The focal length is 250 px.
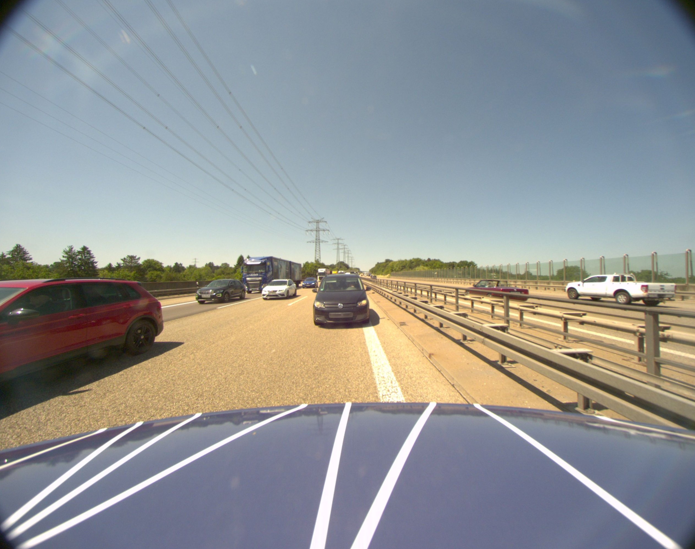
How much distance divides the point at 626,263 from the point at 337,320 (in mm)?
28542

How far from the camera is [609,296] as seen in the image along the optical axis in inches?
604

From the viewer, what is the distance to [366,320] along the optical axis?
7.88 meters

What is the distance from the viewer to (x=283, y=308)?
43.7 feet

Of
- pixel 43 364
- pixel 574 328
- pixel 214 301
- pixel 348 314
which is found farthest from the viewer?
pixel 214 301

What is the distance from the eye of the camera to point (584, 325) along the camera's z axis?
5050mm

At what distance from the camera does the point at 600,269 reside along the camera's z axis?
77.7 ft

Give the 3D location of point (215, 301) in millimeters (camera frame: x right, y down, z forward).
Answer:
(-8206, 1650, 15491)

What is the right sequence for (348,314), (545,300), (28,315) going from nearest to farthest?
(28,315), (348,314), (545,300)

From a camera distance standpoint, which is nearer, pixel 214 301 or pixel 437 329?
pixel 437 329

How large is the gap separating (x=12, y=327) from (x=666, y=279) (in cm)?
2401

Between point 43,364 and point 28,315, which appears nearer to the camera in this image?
point 43,364

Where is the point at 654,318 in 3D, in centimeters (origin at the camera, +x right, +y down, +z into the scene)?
(1238, 177, 1001)

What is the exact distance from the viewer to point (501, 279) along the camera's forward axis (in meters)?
39.6

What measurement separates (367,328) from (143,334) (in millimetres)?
5570

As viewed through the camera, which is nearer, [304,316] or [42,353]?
[42,353]

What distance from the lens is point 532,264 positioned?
32982mm

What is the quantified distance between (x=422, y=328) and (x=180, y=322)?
9.17 metres

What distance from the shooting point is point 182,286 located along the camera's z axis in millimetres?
25065

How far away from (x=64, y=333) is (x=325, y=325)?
198 inches

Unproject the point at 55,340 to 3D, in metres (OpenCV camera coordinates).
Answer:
(-4.37, 0.98, 3.74)

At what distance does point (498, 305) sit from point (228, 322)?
9546 millimetres

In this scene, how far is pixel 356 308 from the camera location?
25.1 feet
